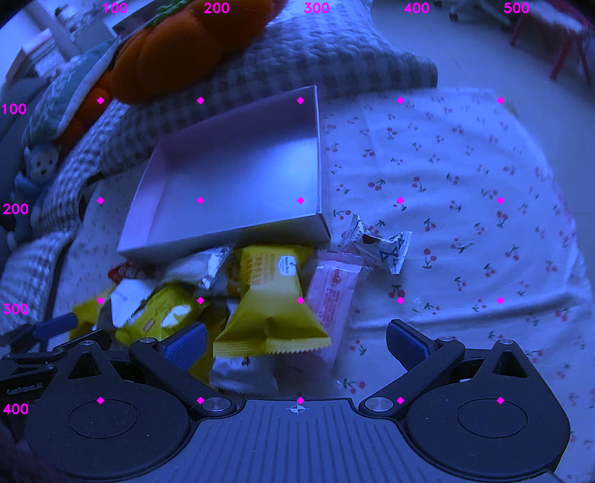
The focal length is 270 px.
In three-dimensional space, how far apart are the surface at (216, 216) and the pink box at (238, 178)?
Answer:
2.2 inches
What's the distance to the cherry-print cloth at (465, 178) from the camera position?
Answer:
9.2 inches
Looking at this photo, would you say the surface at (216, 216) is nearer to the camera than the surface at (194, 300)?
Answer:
nope
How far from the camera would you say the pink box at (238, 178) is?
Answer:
12.8 inches
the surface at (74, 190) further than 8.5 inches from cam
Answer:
yep
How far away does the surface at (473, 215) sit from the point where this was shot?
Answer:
8.6 inches
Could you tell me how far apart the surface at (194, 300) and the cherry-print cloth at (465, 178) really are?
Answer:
11.6 inches
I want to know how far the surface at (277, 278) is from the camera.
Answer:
7.4 inches
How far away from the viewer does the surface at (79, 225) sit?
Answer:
17.3 inches
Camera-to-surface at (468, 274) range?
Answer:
7.9 inches
